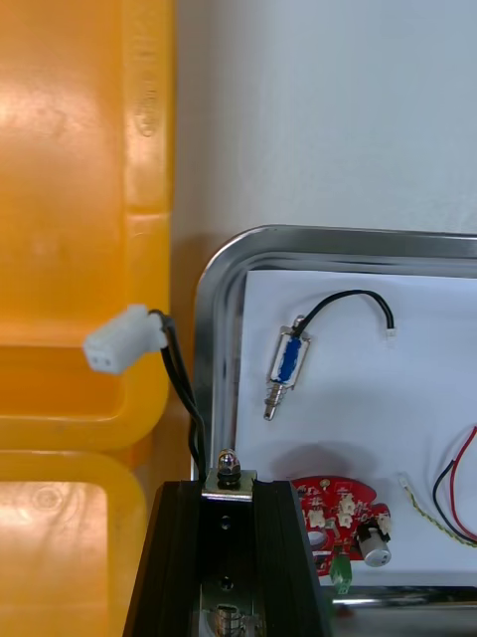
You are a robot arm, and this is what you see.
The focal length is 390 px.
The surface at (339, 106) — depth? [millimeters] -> About 193 mm
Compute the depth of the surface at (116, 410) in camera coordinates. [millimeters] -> About 152 mm
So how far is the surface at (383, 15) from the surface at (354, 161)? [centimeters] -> About 6.8 cm
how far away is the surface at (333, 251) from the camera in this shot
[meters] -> About 0.178 m
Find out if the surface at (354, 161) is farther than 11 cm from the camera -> Yep
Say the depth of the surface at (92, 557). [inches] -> About 9.4 in
